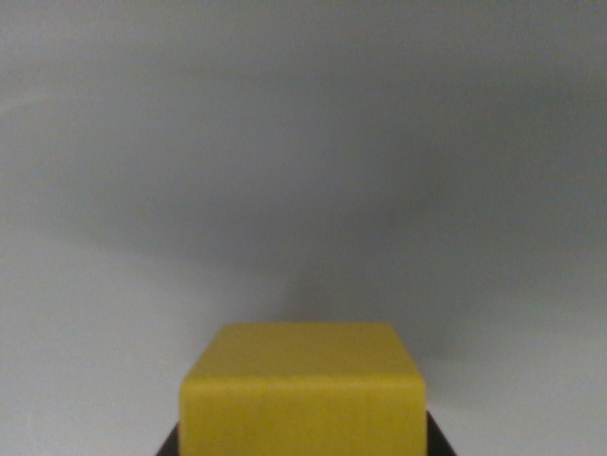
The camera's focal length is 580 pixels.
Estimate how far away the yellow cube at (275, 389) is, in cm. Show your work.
True size ≈ 4.3 cm
Opposite edges: (180, 389), (424, 389)
Apparent size = 424 − 180 = 244 px
Depth = focal length × true size ÷ apparent size = 580 × 4.3 ÷ 244 = 10.2 cm
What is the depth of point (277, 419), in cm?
10.0
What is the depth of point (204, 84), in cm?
16.5
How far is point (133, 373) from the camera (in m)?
0.173
